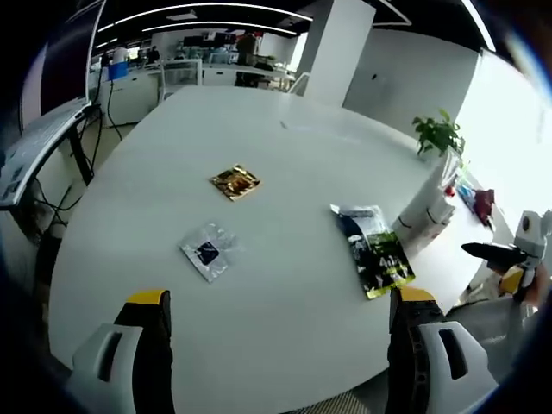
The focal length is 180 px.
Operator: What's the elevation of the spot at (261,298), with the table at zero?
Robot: It's 0.0 inches up.
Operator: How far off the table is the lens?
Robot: It's 7.5 inches up.
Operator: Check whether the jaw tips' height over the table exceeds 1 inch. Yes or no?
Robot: Yes.
